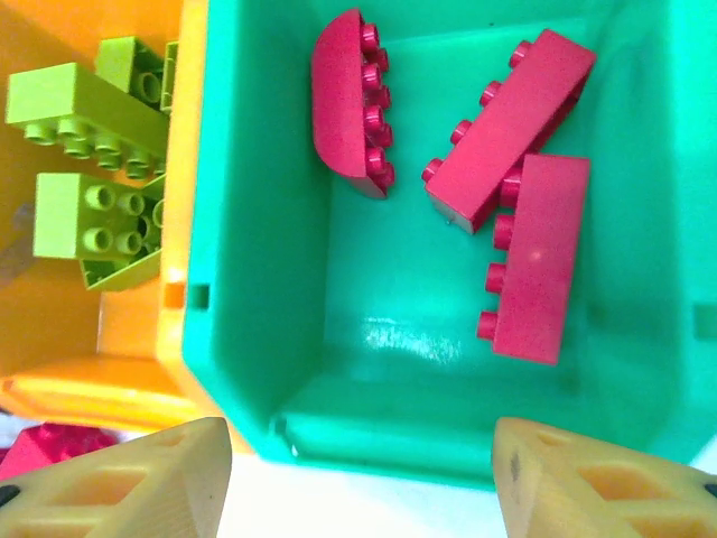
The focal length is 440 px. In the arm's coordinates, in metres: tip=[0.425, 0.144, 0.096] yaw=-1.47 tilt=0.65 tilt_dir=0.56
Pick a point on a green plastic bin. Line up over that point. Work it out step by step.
Green plastic bin: pixel (259, 281)
Spot straight below the gripper: (413, 400)
Offset right in the picture ≈ -0.039 m
Offset up in the picture ≈ 0.037 m
Picture right, in the arm's axes = (cos(yaw), sin(yaw)) = (cos(-1.47), sin(-1.47)) = (0.101, -0.995)
Picture up, in the arm's axes = (-sin(yaw), cos(yaw)) = (0.995, 0.101)
Move = offset right · picture right + offset up · picture up = -0.039 · (0.101, -0.995) + 0.037 · (0.995, 0.101) = (0.033, 0.043) m
Target = tip + move = (0.425, 0.144) + (0.033, 0.043) = (0.458, 0.187) m
Length of the move = √(0.033² + 0.043²) = 0.054 m
Lined up already (within 0.02 m)? 0.054 ≥ 0.02, so no
